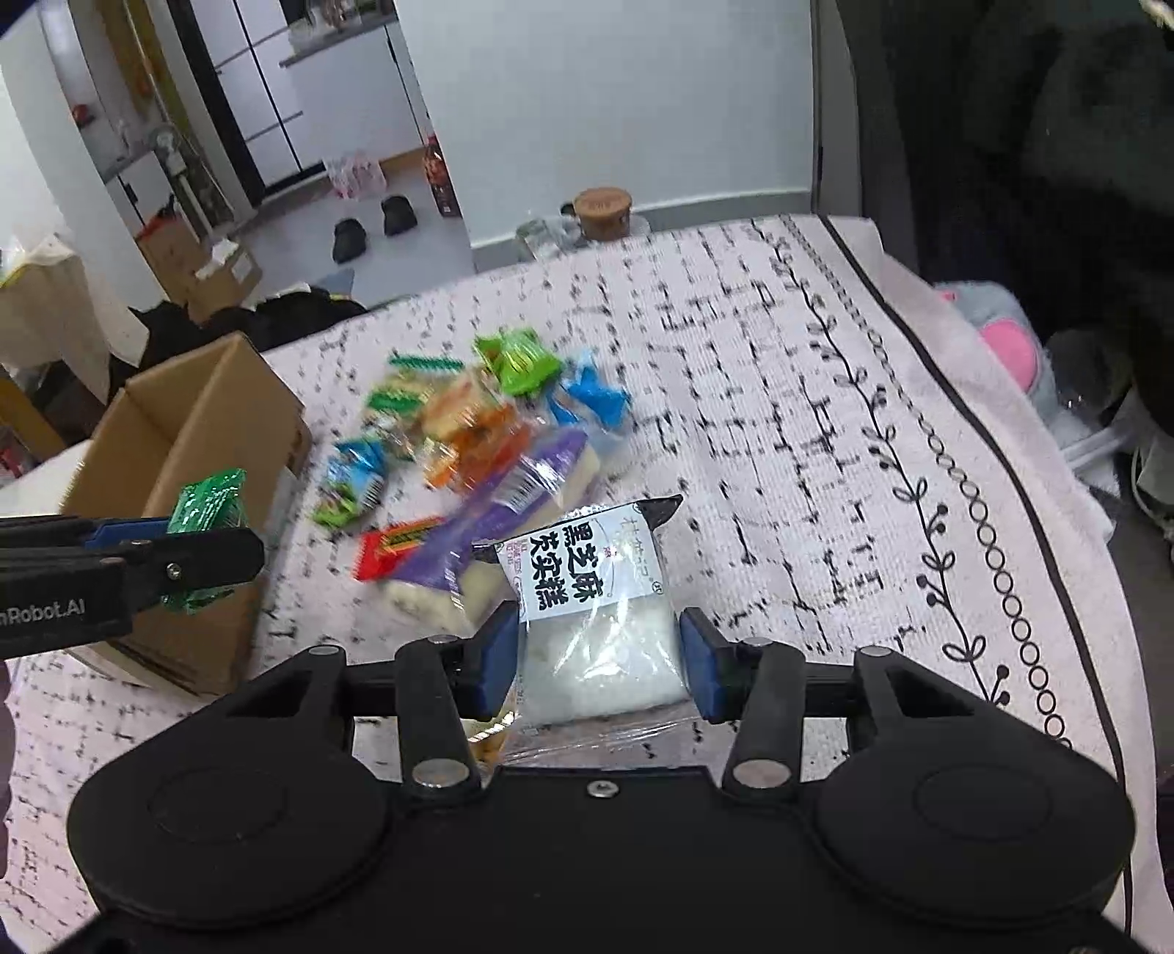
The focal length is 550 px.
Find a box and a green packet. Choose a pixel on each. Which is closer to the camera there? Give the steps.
Box: at (213, 409), depth ≈ 25.2 cm
Green packet: at (515, 356), depth ≈ 31.2 cm
Comparison: 25.2 < 31.2
Closer: box
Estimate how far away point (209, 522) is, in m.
0.148
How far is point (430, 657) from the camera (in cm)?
8.6
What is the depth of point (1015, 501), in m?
0.204
